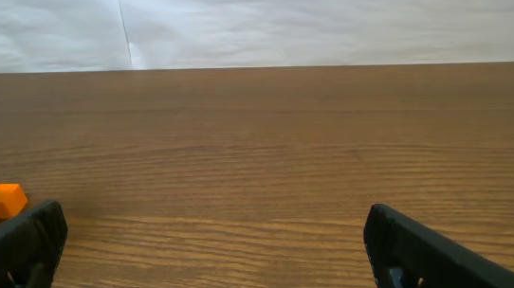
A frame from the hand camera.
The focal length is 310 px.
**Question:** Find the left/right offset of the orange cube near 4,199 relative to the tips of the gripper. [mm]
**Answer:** Approximately 220 mm left.

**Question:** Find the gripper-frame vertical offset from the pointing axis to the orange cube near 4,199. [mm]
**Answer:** You'd move 145 mm down.

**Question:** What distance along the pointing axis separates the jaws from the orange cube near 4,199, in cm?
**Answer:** I'd say 16.6 cm.

